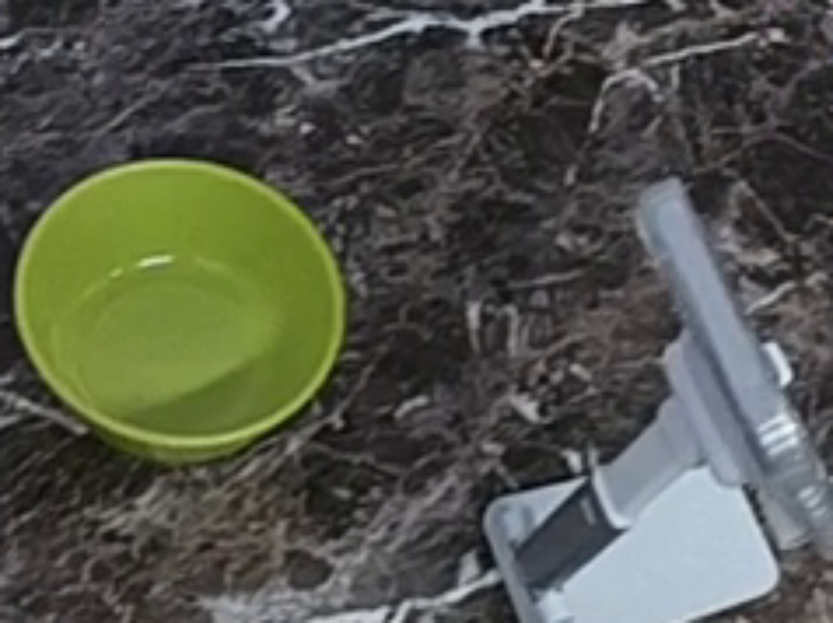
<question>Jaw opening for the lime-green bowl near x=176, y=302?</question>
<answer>4.4 in</answer>
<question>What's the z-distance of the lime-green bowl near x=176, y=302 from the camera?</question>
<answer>17.0 in</answer>
